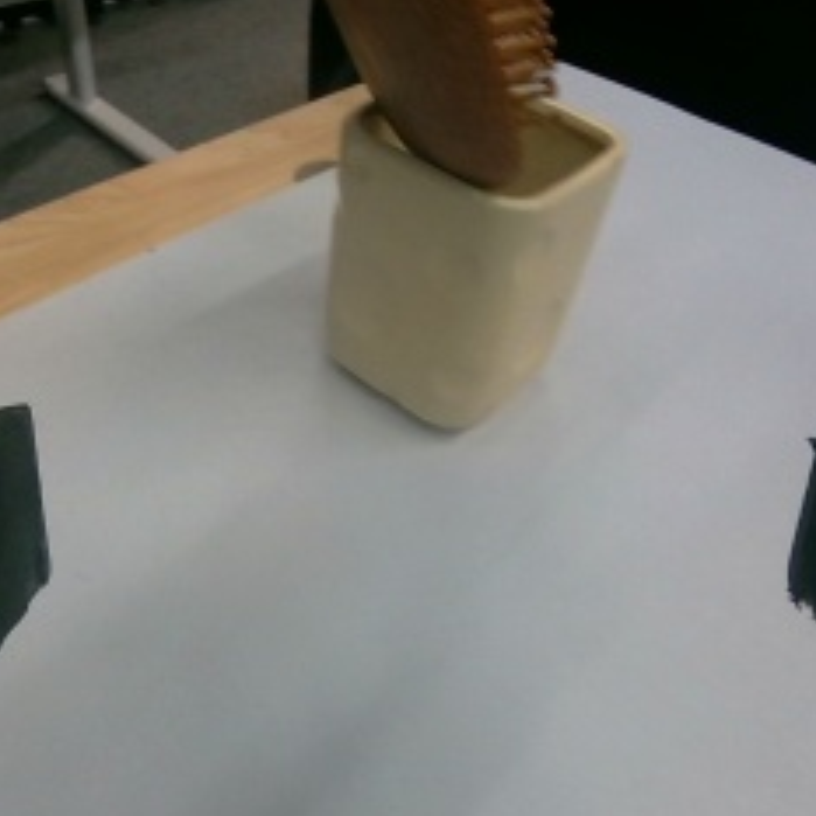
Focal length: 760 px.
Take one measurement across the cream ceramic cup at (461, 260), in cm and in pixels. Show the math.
Physical size ≈ 9.2 cm
Edge pixels: (335, 246), (578, 273)
Size in the image = √((578 - 335)² + (273 - 246)²) = 244 px
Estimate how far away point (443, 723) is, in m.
0.23
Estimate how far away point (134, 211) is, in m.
0.43
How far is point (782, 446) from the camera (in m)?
0.33
